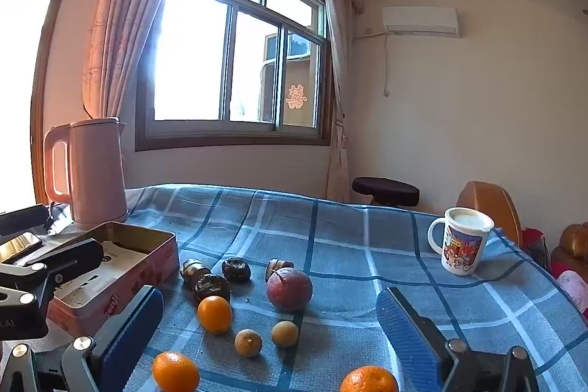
[request] teleop here, will the purple round fruit fit between the pads at 0.9 inches open?
[reply] No.
[request] Depth check: which is nearer the camera, the dark stool or the blue checked tablecloth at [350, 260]?
[reply] blue checked tablecloth
[request] Is the white printed mug nearer the camera than the purple round fruit, or is it the reverse?
[reply] purple round fruit
